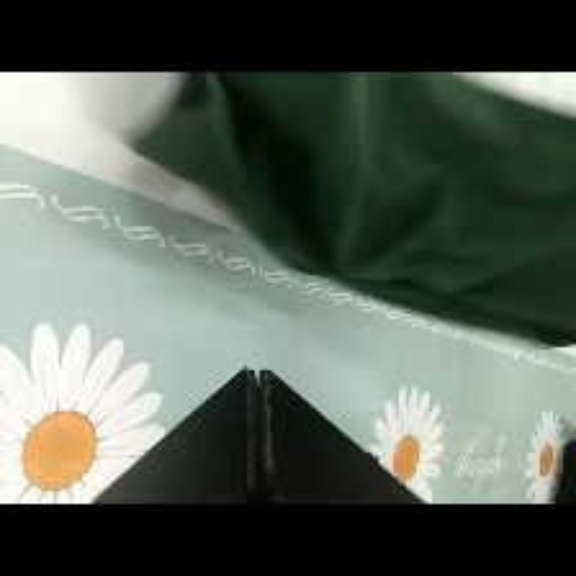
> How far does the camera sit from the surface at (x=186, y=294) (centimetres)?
34.4
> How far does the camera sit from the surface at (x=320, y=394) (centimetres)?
42.8
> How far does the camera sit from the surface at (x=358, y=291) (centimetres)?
45.6
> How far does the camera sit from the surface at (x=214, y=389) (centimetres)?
36.0
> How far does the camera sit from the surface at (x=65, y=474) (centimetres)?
29.6
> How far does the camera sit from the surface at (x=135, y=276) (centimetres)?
32.1
